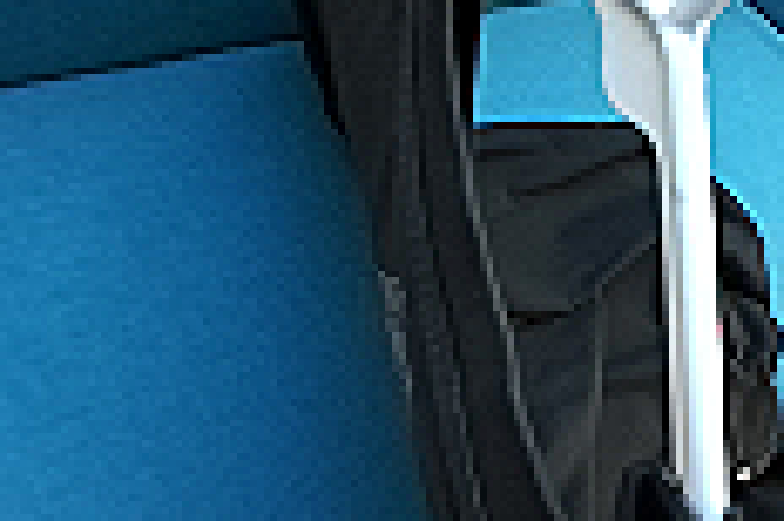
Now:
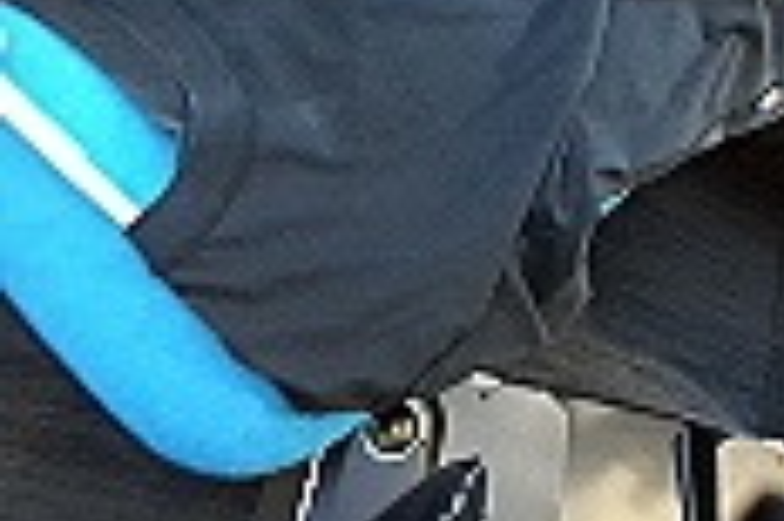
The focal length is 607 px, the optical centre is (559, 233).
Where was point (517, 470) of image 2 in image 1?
out of view
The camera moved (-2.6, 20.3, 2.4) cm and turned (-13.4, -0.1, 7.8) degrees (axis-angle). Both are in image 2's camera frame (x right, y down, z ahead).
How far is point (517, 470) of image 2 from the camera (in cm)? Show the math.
Match in image 1: out of view, so can't triangulate
Depth ≈ 57.9 cm
